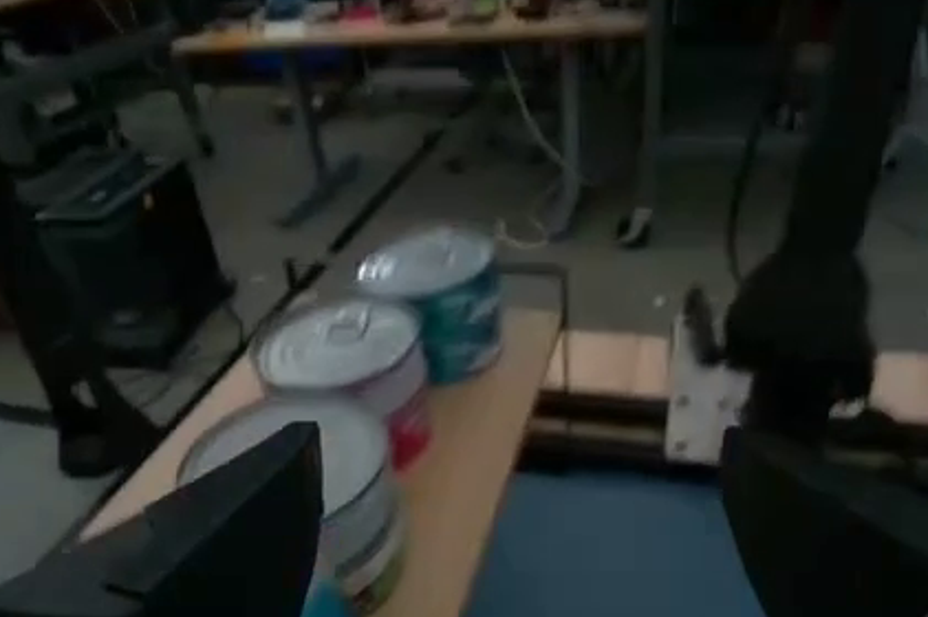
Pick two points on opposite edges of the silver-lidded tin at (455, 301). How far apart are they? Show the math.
True size ~ 8.7 cm
Opposite edges: (404, 238), (496, 353)
Size in pixels = sqrt((496 - 404)**2 + (353 - 238)**2) = 147 px
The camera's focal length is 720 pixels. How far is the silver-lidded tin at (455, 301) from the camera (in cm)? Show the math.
Depth = focal length * true size / size in pixels = 720 * 8.7 / 147 = 42.6 cm
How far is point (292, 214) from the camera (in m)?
3.07
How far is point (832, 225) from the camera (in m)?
0.42
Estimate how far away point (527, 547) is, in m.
0.50
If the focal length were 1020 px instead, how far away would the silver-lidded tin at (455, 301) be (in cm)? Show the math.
Depth = focal length * true size / size in pixels = 1020 * 8.7 / 147 = 60.4 cm
